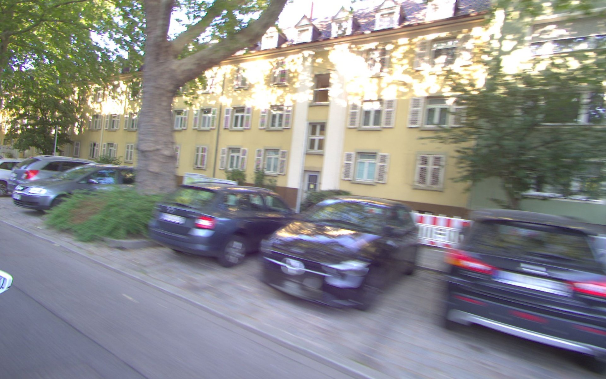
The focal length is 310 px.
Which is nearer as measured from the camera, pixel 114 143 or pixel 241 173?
pixel 241 173

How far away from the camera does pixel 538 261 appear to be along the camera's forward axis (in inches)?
129

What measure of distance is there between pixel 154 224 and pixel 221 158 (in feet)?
59.9

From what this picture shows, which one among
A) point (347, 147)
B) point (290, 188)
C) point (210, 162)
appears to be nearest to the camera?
point (347, 147)

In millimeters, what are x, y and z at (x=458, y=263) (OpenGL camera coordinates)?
(1876, -764, -3792)

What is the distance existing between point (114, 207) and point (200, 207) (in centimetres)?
303

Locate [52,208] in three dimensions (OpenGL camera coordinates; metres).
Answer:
(-6.44, -0.27, -7.95)

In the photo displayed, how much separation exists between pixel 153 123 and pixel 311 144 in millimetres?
13607

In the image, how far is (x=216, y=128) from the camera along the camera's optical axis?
23.9m

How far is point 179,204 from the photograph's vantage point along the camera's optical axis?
5474 millimetres

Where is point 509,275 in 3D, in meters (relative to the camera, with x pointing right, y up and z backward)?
(2.19, -0.79, -3.32)

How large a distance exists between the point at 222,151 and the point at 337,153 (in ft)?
31.5

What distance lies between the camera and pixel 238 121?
23043 mm

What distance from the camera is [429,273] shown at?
714 cm

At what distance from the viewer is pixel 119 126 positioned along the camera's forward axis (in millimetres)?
30876

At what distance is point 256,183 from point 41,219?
11381mm

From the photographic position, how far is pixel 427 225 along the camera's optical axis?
32.3ft

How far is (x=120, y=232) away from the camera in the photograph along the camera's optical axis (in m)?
6.42

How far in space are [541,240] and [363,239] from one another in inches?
98.9

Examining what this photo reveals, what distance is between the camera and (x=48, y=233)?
7.14m

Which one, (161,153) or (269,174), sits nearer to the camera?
(161,153)

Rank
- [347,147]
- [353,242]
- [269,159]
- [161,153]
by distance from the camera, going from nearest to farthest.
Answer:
[353,242]
[161,153]
[347,147]
[269,159]

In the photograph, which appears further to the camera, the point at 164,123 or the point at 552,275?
the point at 164,123
